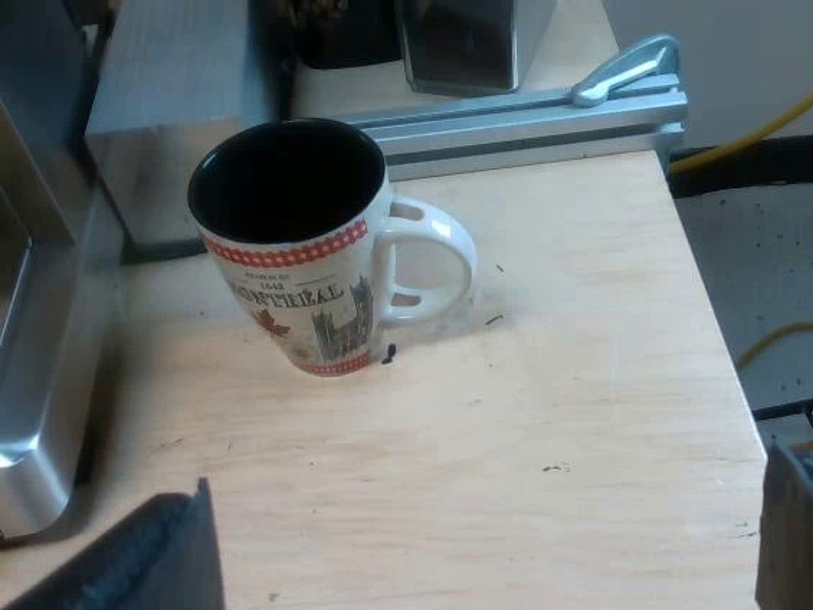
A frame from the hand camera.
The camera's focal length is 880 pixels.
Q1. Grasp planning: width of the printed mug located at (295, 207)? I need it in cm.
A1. 8.0 centimeters

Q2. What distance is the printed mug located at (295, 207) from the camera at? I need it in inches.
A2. 16.4 inches

